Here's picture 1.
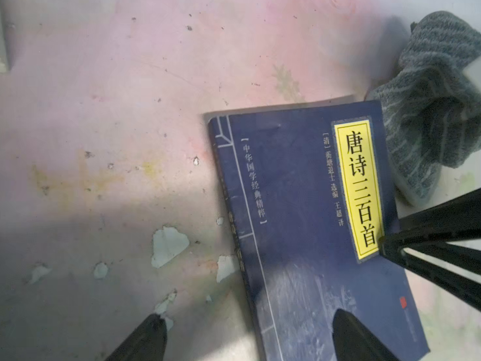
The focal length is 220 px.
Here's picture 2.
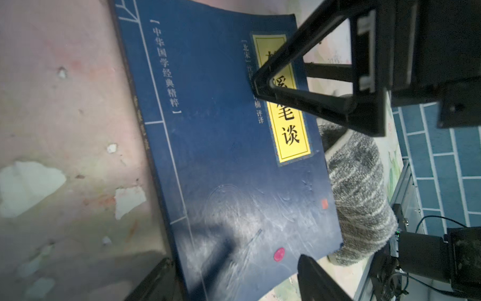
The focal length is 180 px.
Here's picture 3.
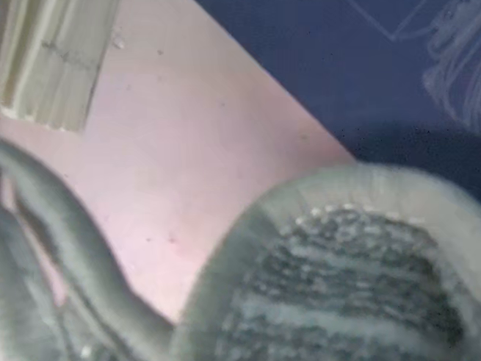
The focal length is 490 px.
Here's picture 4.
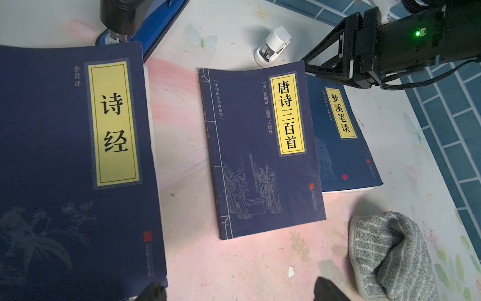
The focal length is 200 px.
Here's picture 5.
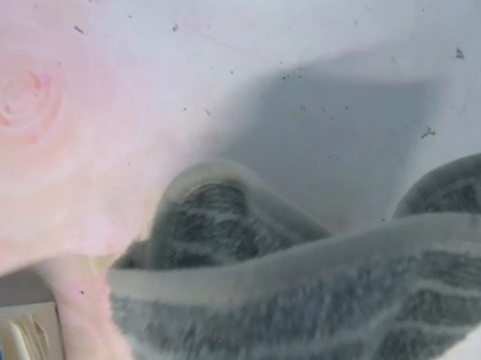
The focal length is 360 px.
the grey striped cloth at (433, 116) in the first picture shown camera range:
18.3 cm
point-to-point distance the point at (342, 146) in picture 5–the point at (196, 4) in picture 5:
8.7 cm
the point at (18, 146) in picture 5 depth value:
17.8 cm
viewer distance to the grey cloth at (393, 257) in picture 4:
25.1 cm
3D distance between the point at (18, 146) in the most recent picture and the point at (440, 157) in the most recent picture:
19.0 cm
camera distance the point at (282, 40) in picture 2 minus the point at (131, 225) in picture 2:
7.2 cm
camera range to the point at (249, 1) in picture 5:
16.5 cm
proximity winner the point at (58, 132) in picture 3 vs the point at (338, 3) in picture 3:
The point at (338, 3) in picture 3
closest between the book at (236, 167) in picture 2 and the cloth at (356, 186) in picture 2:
The book
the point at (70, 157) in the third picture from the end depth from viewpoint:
13.4 cm
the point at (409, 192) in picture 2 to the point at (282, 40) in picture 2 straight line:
57.7 cm
